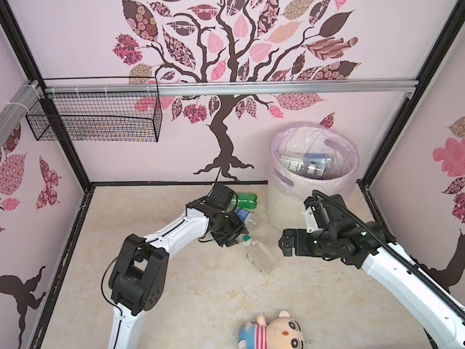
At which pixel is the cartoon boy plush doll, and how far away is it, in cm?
(281, 341), 76.3 cm
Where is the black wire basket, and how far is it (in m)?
(125, 109), 0.967 m
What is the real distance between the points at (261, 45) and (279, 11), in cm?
9.4
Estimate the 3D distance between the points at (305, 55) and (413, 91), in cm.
37.8
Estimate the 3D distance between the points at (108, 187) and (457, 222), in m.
1.219
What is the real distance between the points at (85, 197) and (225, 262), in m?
0.678
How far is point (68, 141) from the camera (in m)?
1.072
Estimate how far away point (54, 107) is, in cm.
97.2
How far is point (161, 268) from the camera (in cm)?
55.1
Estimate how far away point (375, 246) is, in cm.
51.8
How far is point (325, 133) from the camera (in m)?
0.988
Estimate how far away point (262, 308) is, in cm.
90.0
